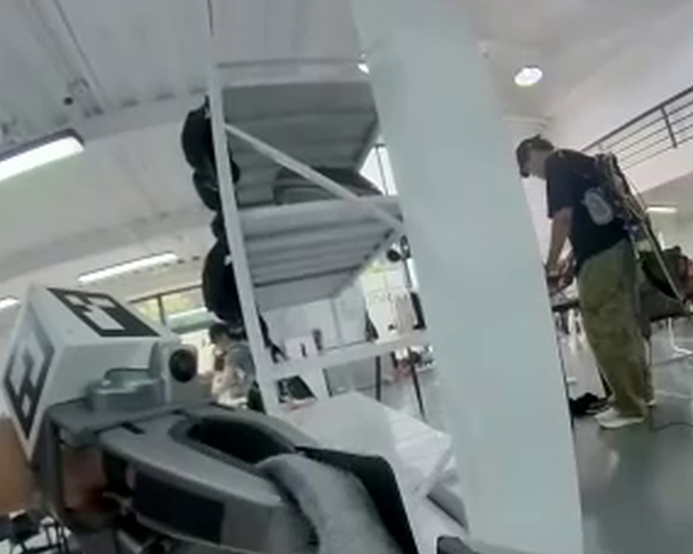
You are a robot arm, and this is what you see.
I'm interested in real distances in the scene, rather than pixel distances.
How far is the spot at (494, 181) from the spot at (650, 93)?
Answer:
6.96 metres
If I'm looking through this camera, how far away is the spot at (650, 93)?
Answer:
4.95 metres
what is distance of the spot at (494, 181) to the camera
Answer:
0.83 metres
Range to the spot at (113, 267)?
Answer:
4.17 metres
